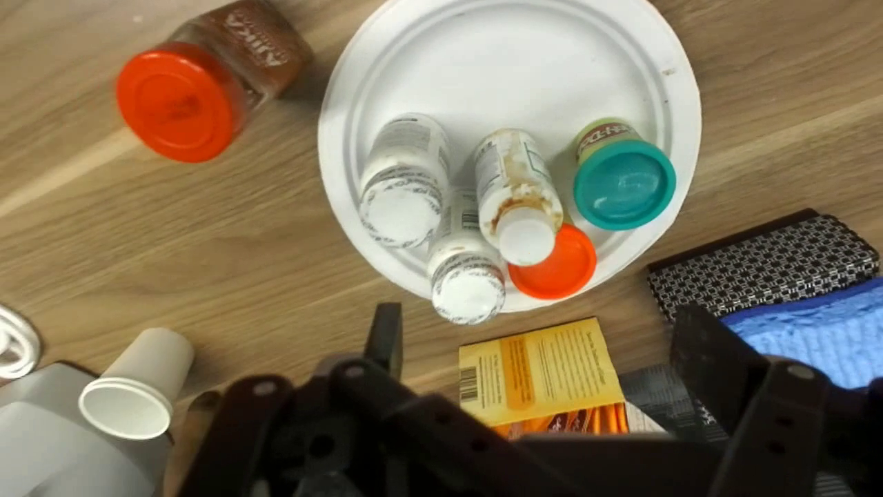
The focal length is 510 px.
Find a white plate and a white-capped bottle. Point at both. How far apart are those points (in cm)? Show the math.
White plate: pixel (541, 66), depth ~ 28.0 cm
White-capped bottle: pixel (405, 168), depth ~ 24.1 cm
Offset across the image ~ 9.5 cm
Depth offset = 28.0 - 24.1 = 3.9 cm
Distance = sqrt(offset across the image**2 + depth offset**2) = sqrt(9.5**2 + 3.9**2) = 10.3 cm
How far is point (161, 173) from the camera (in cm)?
32.7
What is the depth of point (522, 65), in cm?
28.0
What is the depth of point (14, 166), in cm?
32.7
